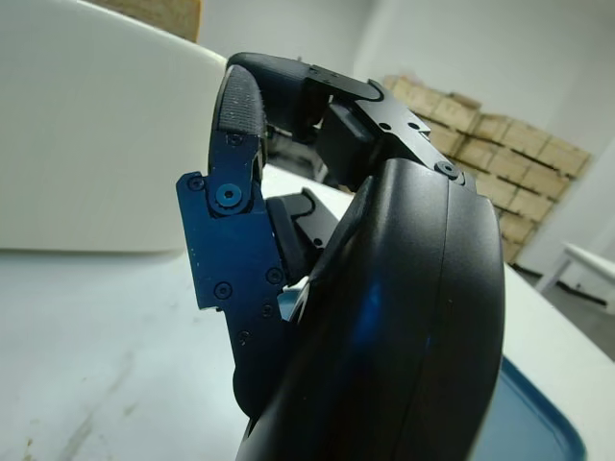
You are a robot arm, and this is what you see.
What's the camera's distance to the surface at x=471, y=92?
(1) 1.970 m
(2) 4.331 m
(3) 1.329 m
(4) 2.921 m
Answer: 4
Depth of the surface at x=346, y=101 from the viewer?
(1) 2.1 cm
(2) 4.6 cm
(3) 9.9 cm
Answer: 3
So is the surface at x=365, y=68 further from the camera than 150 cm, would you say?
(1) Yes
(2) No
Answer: 1
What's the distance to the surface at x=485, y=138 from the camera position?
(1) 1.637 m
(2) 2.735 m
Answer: 2
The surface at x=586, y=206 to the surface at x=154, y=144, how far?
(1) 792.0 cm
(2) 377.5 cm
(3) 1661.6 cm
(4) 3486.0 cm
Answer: 2
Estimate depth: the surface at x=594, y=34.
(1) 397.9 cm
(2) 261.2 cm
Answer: 2
